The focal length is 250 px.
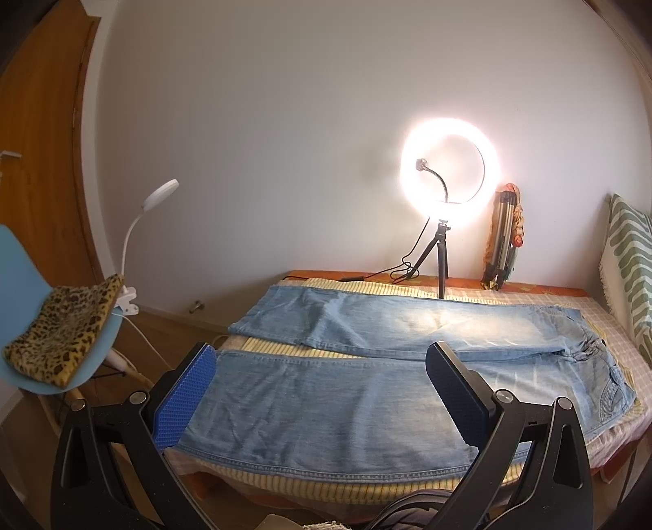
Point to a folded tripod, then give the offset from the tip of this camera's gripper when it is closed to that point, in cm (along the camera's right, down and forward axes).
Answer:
(503, 241), offset (52.2, -11.8, 45.1)

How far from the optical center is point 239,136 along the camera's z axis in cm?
67.9

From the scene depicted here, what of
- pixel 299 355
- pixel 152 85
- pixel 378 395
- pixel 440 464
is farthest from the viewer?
pixel 152 85

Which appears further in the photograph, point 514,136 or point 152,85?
point 152,85

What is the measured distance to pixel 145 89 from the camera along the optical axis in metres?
0.637

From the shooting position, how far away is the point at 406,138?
584mm

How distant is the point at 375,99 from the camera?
1.804 feet

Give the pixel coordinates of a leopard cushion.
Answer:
(61, 326)

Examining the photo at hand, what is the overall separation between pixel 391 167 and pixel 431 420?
0.605 meters

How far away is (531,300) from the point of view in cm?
56.1

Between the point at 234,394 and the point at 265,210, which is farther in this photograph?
the point at 265,210

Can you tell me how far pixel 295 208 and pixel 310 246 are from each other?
0.128 metres

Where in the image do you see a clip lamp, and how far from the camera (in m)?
(159,196), 0.398 m

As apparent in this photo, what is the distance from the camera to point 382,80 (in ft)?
1.702

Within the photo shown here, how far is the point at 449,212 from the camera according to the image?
1.865ft

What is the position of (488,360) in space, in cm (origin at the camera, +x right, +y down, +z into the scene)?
(32.2, 17.4, 38.6)

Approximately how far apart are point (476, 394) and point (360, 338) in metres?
0.429

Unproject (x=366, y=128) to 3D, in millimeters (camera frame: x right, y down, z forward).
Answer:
(120, -383, 595)

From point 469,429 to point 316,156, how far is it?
2.339ft

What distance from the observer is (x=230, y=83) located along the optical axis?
0.599 meters
